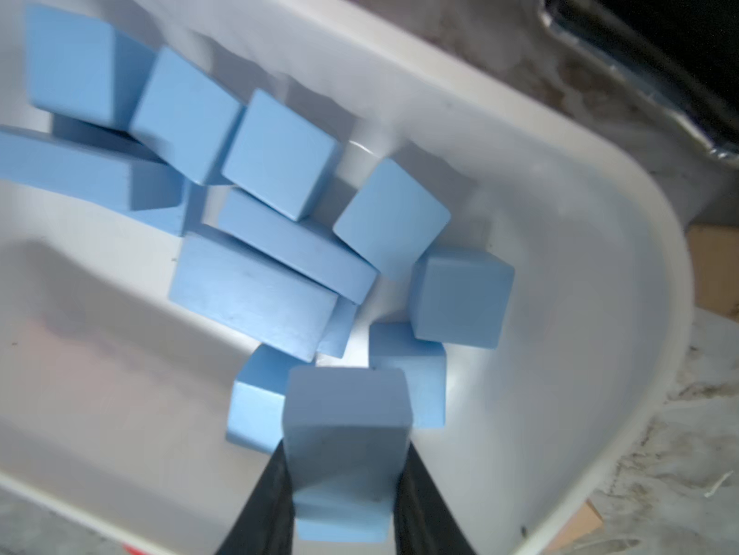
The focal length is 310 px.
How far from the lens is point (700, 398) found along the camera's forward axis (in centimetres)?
15.9

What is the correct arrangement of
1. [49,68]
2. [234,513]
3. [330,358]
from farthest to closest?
[330,358], [234,513], [49,68]

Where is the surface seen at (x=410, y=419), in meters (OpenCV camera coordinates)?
(0.009, 0.029, 0.069)

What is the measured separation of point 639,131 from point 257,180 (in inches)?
5.82

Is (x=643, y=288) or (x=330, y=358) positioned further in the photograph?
(x=330, y=358)

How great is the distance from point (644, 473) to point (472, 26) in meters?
0.213

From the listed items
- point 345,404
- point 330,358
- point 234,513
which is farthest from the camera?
point 330,358

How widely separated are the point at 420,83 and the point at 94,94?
10.8cm

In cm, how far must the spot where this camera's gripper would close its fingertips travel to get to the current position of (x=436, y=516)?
3.6

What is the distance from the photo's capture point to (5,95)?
116mm

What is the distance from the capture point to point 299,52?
0.083 m

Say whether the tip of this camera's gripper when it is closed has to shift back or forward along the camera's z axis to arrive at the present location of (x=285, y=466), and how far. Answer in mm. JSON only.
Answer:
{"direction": "back", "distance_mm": 18}

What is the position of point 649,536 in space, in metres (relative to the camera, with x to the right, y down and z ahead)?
(0.149, 0.129, 0.180)

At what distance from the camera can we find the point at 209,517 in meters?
0.115

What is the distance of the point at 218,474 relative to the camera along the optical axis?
0.422ft

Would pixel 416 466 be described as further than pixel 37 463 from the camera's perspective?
No

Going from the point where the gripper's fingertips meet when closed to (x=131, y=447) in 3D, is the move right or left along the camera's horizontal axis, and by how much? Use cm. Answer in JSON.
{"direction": "left", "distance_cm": 9.0}

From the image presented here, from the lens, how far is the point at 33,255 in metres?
0.138

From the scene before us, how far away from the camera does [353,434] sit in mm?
69

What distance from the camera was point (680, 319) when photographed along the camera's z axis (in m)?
0.079

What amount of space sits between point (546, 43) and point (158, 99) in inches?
5.55

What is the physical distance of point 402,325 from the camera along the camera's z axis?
0.138m

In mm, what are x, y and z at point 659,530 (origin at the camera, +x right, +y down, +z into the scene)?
(153, 125, 179)

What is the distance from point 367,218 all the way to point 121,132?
0.310 feet

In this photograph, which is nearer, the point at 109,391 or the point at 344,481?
the point at 344,481

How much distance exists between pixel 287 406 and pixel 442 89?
73 mm

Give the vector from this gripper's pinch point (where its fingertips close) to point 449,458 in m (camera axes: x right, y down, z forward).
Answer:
(0.042, 0.024, 0.045)
